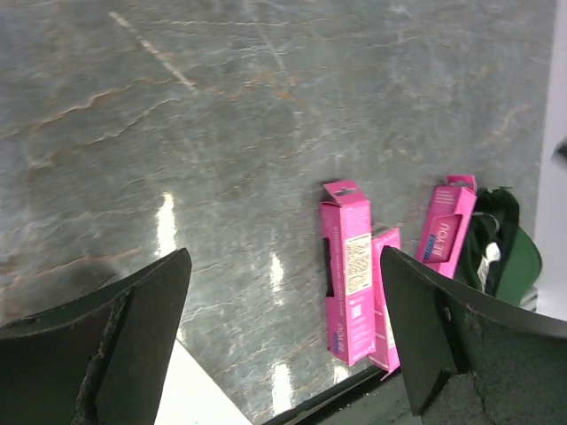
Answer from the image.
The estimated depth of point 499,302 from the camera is 8.8cm.
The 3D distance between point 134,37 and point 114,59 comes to 2.0cm.
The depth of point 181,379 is 22.6cm.
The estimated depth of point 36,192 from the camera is 19.8cm.
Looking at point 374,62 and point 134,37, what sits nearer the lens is point 134,37.
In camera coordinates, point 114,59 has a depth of 21.4cm.
